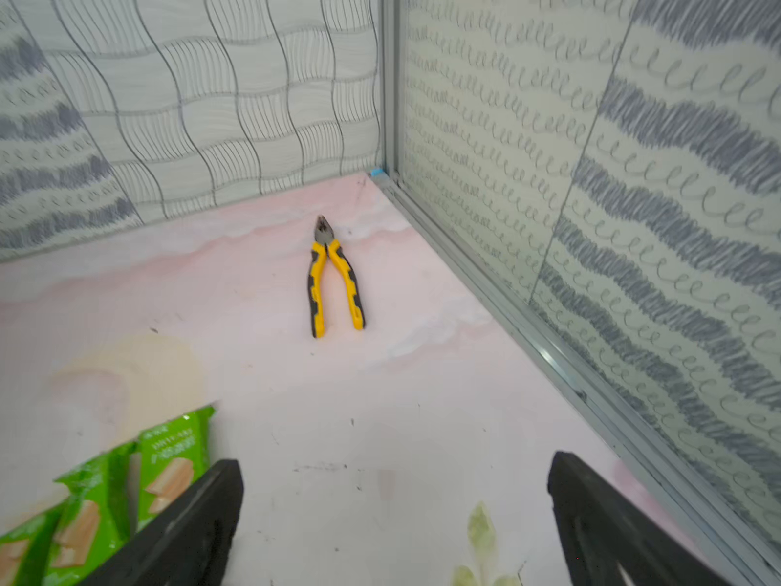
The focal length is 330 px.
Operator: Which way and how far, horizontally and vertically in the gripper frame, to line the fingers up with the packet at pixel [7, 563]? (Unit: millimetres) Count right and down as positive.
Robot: [-225, 132]
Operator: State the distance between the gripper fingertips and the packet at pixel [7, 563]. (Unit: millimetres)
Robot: 263
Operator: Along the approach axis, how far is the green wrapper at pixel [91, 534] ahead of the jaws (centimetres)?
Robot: 5
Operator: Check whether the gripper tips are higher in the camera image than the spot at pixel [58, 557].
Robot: yes
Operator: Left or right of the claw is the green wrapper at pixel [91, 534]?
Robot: left
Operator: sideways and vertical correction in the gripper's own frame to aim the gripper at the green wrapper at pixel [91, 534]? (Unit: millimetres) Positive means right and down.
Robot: [-181, 124]
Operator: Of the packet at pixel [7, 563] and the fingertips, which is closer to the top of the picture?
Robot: the fingertips
